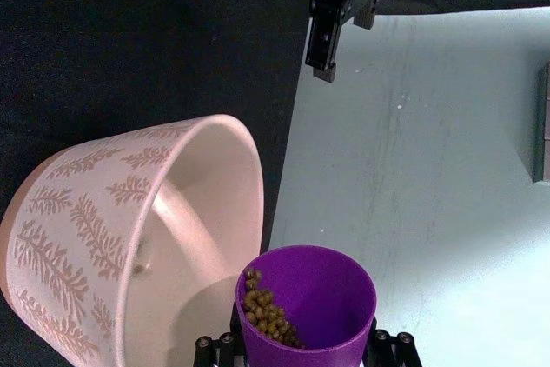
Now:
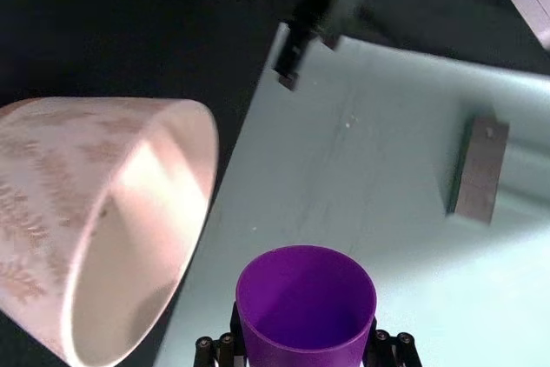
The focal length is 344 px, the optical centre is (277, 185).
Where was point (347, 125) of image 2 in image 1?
[400, 106]
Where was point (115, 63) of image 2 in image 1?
[146, 95]
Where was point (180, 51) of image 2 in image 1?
[209, 68]
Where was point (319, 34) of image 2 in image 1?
[350, 15]
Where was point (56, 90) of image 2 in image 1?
[92, 133]
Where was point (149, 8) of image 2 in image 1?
[169, 32]
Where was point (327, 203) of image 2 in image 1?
[392, 192]
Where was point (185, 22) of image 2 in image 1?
[208, 38]
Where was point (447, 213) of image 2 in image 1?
[535, 181]
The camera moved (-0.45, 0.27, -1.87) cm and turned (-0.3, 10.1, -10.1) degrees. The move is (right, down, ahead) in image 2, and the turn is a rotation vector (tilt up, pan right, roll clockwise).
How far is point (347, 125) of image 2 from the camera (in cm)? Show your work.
Same point in image 1: (400, 106)
Lens distortion: small
Corrected for the turn = (400, 106) rotated by (0.3, -10.1, 10.1) degrees = (347, 125)
Shift in x = 347 - 347 = 0 px, too small to triangulate
Depth: about 88.2 cm
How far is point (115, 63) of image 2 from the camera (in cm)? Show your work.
Same point in image 1: (146, 95)
Lens distortion: small
Corrected for the turn = (146, 95) rotated by (0.3, -10.1, 10.1) degrees = (91, 56)
Shift in x = 91 - 115 = -24 px
Pixels from centre = 91 - 277 = -186 px
Depth = (focal length * move right - pixels from centre * move ahead) / shift = (344 * (-0.45) - (-186) * (-1.87)) / (-24) = (-154.8 - 347.82) / (-24) = -502.62 / (-24) = 20.9 cm
